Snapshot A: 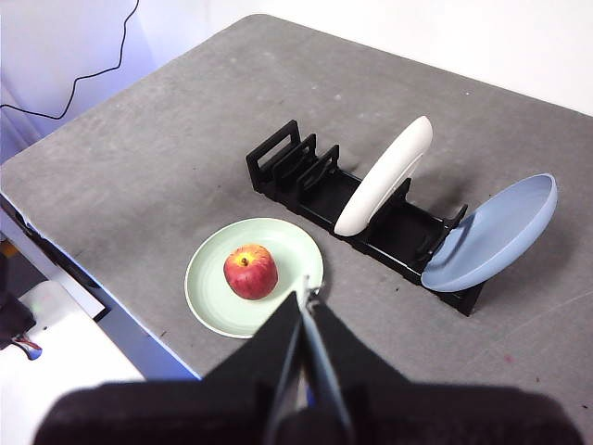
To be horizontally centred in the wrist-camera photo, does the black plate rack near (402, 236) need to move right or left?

Left.

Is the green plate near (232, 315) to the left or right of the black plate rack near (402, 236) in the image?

Left.

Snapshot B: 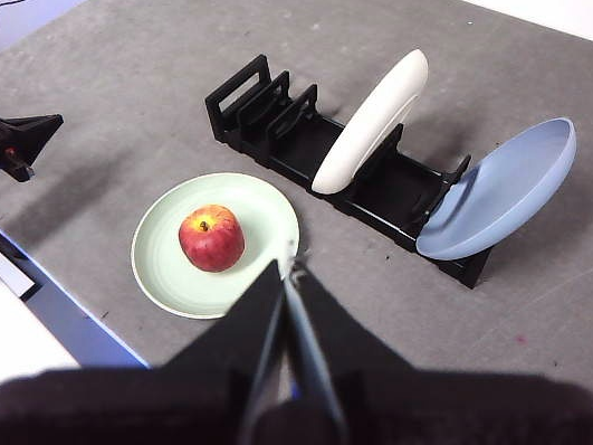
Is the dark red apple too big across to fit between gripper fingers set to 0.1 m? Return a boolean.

False

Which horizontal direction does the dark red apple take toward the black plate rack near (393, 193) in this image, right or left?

Right.

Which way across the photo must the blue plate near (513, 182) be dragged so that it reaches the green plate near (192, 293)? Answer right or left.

Left.

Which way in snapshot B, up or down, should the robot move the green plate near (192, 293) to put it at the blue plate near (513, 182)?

Up.

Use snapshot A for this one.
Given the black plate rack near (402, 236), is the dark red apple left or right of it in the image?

Left.

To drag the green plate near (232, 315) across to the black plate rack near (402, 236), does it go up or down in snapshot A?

Up.

